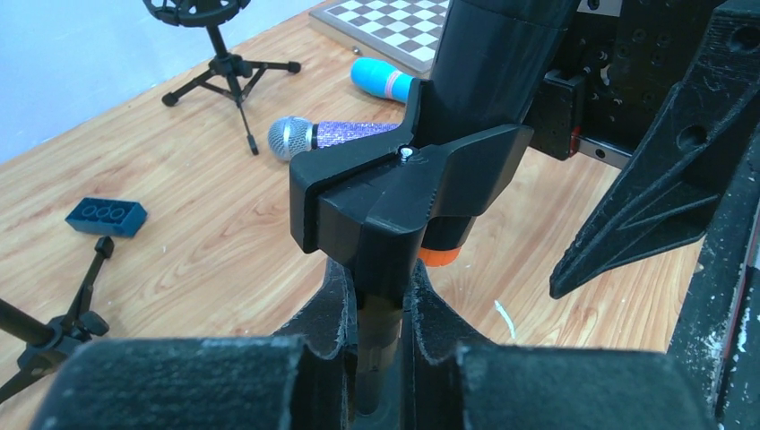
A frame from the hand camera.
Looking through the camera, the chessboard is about 0.61 metres away.
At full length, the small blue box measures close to 0.07 metres.
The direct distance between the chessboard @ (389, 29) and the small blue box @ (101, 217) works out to 0.47 metres.
